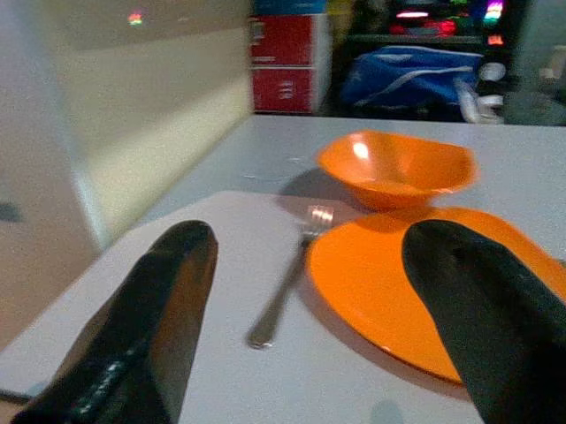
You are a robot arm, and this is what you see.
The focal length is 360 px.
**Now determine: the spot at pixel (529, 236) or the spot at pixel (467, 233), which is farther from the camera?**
The spot at pixel (529, 236).

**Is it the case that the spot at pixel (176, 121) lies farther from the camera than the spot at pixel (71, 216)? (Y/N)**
Y.

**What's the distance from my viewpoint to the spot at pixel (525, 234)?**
14.5 in.

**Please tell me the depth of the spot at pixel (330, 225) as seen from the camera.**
15.3 in.

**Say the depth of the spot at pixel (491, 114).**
28.2 in.

